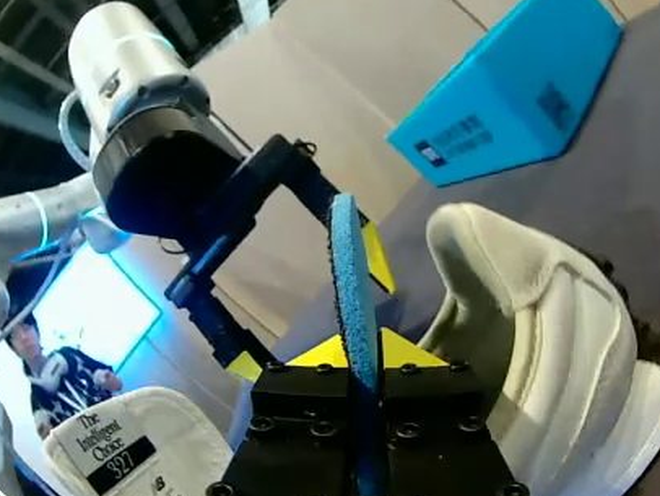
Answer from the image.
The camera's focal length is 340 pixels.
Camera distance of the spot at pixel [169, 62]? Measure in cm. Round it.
I'd say 21 centimeters.
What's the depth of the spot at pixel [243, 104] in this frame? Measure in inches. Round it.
61 inches.
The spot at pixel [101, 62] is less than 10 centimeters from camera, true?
No
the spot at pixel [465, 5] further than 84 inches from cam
No
